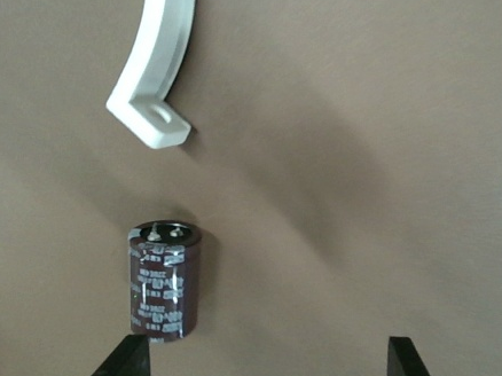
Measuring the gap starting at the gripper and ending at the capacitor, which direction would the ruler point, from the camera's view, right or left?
Left
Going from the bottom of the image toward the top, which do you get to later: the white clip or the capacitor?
The white clip
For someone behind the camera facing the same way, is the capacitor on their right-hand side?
No
